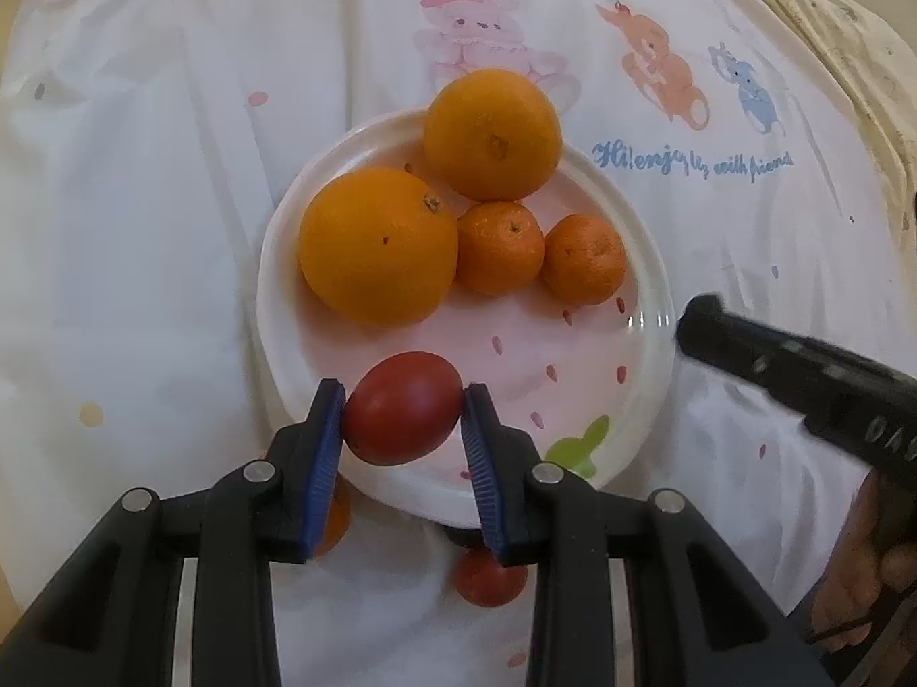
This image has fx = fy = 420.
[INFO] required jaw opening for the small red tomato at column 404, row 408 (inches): 1.5
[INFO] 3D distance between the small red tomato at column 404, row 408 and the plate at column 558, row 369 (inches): 4.5
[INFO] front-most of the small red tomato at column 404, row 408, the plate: small red tomato
